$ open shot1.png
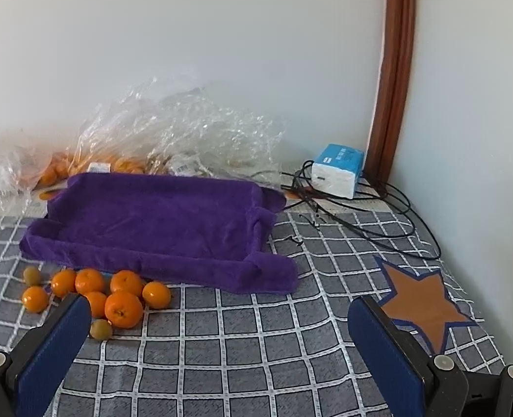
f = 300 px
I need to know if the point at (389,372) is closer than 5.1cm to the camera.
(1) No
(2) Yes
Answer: 1
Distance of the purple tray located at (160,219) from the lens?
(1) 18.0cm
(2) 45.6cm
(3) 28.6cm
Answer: 2
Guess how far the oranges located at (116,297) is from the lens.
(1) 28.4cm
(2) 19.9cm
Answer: 1
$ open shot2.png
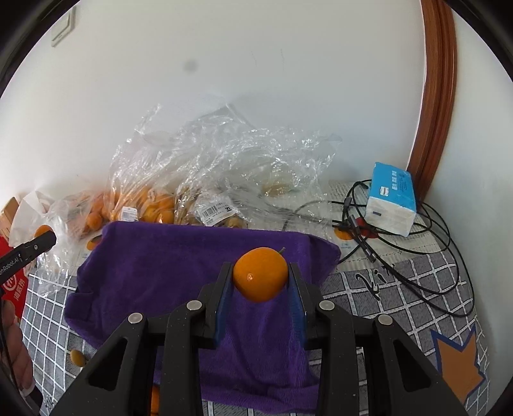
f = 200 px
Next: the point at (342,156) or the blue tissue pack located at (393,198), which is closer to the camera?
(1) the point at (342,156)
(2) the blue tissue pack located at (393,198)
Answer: 2
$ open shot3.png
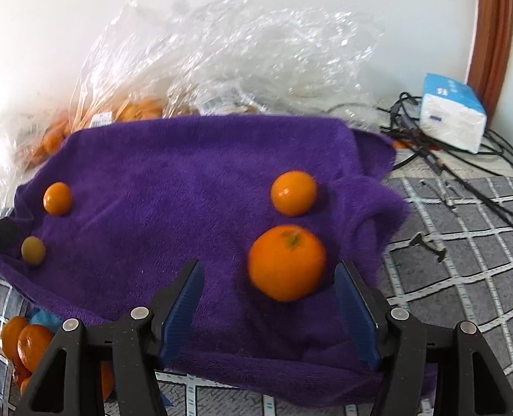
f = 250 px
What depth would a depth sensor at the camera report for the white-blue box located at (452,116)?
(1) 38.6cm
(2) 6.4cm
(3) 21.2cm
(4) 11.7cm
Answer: 3
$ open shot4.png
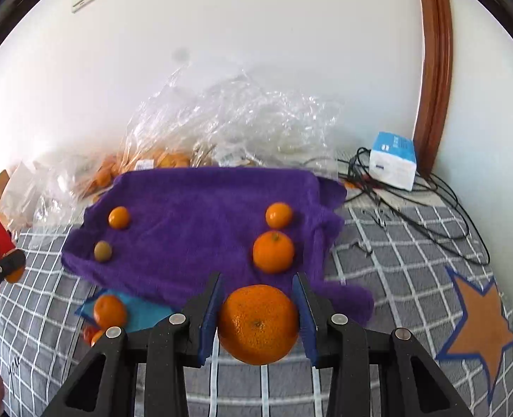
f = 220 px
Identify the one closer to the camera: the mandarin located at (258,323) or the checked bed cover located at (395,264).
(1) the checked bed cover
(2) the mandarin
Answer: 2
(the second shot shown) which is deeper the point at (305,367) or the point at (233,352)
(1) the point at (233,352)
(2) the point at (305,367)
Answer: 1
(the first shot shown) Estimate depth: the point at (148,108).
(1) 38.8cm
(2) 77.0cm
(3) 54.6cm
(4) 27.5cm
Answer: 3
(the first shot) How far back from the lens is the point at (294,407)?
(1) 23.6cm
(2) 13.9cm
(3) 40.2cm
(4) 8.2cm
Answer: 1
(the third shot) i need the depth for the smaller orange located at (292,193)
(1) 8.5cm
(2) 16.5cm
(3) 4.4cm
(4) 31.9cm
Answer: 2
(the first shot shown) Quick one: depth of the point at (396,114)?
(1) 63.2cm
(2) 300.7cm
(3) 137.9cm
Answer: 1
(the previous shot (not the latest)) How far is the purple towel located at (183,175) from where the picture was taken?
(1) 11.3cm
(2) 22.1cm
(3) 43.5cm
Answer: 2
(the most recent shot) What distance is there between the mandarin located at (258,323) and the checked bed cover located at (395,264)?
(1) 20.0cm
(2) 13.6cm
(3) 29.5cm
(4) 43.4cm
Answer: 1
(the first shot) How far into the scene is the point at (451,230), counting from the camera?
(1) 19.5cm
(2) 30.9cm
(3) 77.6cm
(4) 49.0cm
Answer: 4
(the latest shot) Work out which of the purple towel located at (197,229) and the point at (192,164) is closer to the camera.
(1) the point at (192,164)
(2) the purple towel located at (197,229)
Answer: 2
